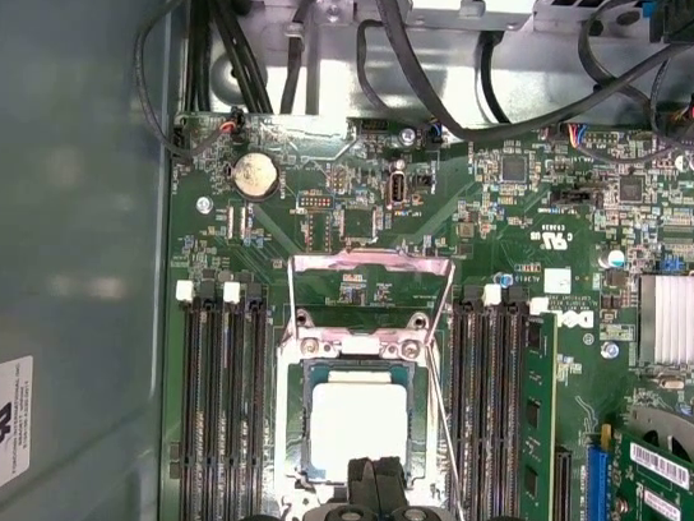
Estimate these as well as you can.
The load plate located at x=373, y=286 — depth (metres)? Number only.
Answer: 0.241
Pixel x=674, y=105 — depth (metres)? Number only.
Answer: 0.262
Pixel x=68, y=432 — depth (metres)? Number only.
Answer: 0.152
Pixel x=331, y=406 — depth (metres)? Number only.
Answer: 0.229
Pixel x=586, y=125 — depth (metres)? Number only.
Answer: 0.230
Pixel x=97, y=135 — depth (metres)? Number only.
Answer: 0.170
